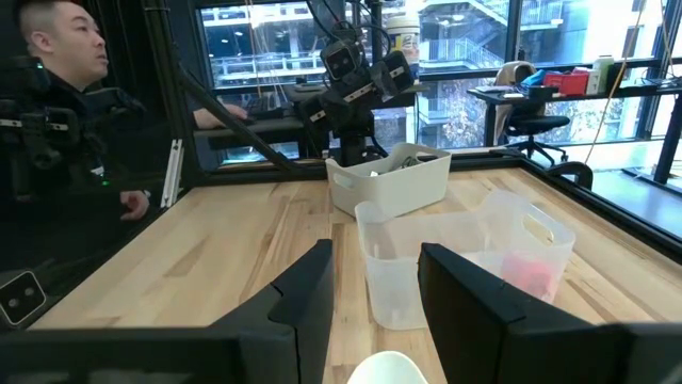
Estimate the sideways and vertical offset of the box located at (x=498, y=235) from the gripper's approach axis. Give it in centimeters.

18.0 cm to the right, 14.7 cm down

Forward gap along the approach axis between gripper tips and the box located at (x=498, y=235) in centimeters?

about 29.9 cm

